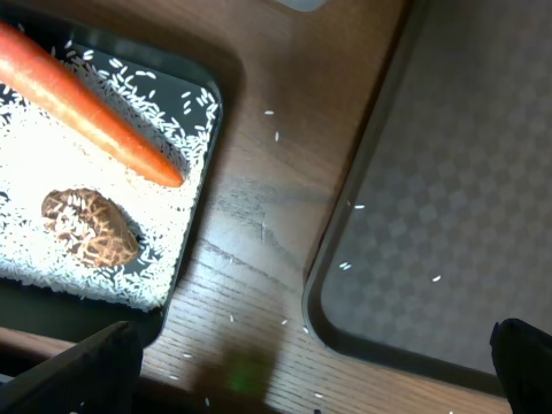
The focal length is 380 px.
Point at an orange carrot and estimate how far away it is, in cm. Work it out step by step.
Location: (7, 53)
Endpoints: (60, 120), (83, 85)
Size in pixels = sqrt((83 - 60)^2 + (120 - 85)^2) = 42 px
Actual size: about 2.5 cm
Depth = focal length * actual size / size in pixels = 380 * 2.5 / 42 = 22.6 cm
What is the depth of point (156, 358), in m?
0.284
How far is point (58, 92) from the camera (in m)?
0.217
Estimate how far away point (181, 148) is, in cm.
25.1
